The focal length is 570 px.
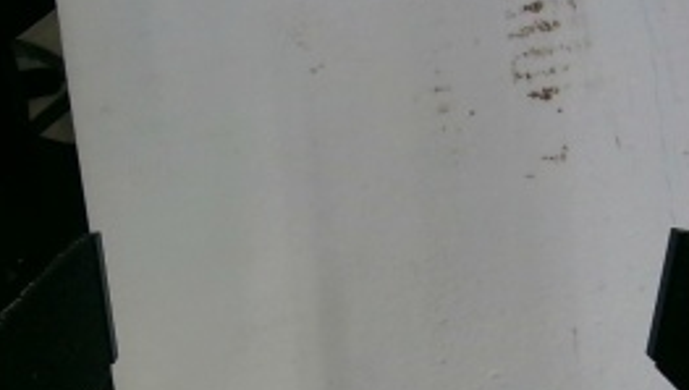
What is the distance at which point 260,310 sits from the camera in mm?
282

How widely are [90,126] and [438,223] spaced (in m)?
0.180

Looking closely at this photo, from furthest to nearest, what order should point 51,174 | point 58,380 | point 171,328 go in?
point 51,174, point 171,328, point 58,380

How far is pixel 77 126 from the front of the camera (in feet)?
0.897

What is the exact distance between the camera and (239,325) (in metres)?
0.281

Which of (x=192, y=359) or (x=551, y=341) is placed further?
(x=551, y=341)

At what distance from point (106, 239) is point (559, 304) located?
234mm

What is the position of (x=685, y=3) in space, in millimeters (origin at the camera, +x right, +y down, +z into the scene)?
(182, -102, 315)

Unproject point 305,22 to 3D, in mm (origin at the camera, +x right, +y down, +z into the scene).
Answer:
(-20, -87, 289)

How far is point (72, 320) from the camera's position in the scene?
0.272ft

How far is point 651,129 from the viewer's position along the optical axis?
0.311m

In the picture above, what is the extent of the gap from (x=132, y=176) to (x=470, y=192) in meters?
0.171

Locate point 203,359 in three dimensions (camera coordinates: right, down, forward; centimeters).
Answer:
(-7.1, 8.2, 27.8)

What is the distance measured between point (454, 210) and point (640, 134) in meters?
0.109

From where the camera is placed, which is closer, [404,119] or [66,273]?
[66,273]

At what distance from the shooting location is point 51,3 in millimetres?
447

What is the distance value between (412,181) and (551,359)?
0.391ft

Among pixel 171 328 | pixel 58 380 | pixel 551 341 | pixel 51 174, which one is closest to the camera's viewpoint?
pixel 58 380

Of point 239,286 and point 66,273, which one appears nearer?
point 66,273

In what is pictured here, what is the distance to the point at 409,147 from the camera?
29.4 cm

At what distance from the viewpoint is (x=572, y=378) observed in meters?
0.301

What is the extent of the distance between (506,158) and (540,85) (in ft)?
0.140

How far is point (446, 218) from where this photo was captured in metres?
0.295
